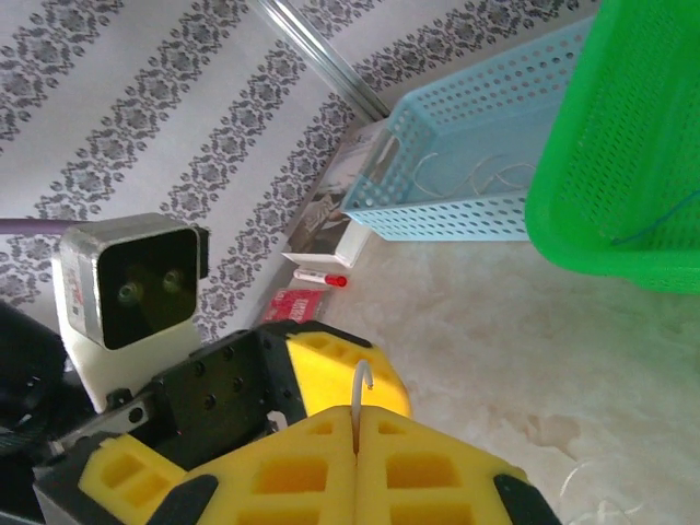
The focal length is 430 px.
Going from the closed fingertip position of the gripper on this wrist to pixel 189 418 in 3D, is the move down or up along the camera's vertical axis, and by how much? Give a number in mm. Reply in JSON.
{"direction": "down", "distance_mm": 26}

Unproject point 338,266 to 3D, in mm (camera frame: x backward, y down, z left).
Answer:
(-639, -1, 17)

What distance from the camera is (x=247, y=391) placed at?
19.9 cm

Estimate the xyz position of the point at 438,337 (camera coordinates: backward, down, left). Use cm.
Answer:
(-43.9, 7.2, -8.9)

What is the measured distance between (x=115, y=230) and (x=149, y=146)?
596mm

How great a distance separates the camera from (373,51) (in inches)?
29.33

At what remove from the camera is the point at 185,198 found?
707mm

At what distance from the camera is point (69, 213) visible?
2.036 ft

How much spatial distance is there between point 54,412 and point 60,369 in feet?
0.076

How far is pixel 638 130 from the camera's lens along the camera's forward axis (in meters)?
0.358

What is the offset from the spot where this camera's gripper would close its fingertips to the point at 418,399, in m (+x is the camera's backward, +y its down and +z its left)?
(-0.321, 0.093, -0.065)

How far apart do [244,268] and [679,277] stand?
0.648 meters

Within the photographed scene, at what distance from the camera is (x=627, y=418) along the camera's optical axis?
0.923 feet

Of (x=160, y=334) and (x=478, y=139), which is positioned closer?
(x=160, y=334)

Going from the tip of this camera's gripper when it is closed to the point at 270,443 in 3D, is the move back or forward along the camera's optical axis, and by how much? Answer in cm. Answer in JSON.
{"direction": "back", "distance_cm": 2.0}

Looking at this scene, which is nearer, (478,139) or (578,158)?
(578,158)

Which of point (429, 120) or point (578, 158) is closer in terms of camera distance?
point (578, 158)

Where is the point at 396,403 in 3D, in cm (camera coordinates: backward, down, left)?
(-16.9, 5.3, -1.8)

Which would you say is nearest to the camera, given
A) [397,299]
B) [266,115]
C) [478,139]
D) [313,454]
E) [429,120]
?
[313,454]

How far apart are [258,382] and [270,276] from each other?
60.8cm

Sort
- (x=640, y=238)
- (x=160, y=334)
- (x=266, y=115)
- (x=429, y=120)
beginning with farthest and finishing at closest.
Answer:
1. (x=266, y=115)
2. (x=429, y=120)
3. (x=640, y=238)
4. (x=160, y=334)

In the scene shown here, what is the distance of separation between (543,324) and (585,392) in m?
0.068

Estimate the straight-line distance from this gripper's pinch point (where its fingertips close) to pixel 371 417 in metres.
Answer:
0.012

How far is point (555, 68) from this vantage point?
45.8 centimetres

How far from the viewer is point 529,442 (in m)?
0.318

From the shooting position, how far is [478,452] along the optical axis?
71mm

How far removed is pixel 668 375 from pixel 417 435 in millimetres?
284
